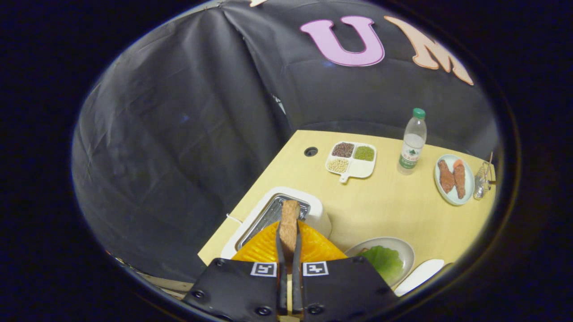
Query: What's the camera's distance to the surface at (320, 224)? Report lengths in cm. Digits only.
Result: 21.9
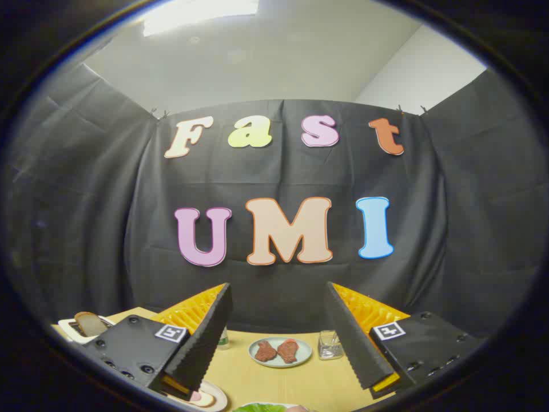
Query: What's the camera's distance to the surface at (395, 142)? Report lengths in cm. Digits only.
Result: 79.6
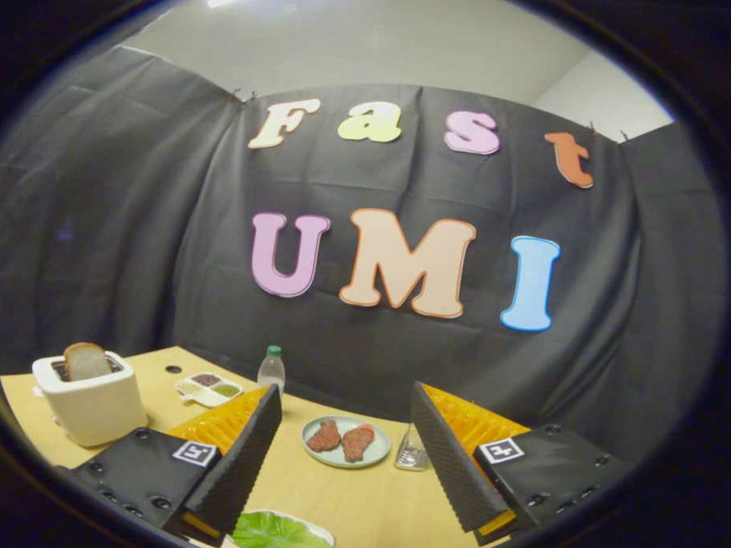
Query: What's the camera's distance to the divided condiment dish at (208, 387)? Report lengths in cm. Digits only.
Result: 56.1
